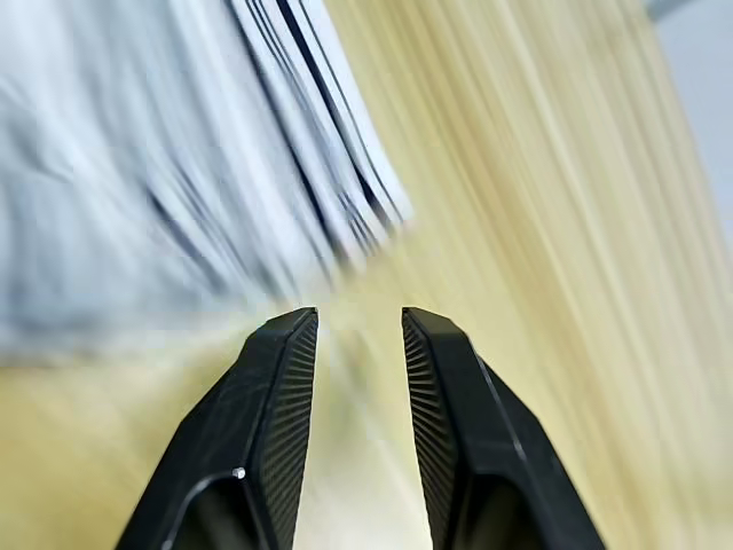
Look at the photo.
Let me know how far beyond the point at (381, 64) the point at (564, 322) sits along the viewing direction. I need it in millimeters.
~39 millimetres.
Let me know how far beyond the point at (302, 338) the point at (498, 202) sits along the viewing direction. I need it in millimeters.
~92 millimetres.
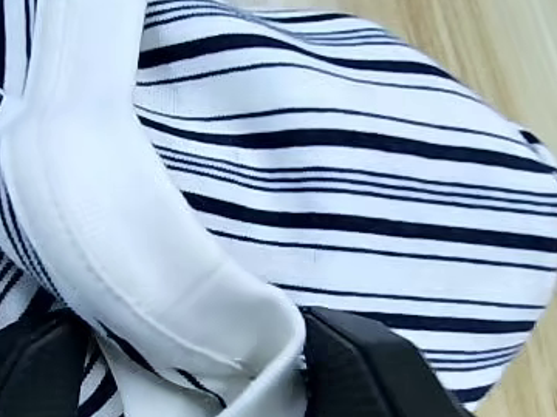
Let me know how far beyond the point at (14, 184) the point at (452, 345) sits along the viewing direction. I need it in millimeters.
~43 millimetres.
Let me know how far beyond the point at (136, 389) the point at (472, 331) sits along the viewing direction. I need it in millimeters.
~33 millimetres.
